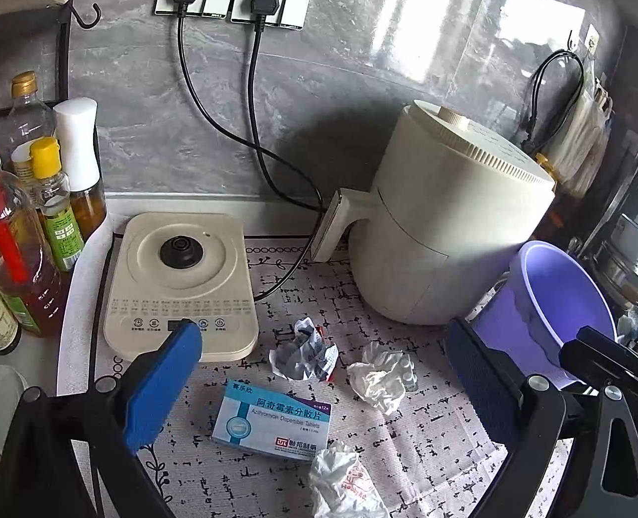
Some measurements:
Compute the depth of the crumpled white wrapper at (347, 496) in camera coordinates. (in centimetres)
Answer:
21.2
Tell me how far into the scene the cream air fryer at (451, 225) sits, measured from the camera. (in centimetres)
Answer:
29.5
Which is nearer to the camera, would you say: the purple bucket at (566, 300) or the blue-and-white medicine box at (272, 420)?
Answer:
blue-and-white medicine box
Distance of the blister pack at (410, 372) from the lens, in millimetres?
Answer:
327
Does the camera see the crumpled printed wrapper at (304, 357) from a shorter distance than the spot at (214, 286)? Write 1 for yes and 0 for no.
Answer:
1
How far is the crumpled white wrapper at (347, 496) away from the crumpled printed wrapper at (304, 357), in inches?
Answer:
5.7
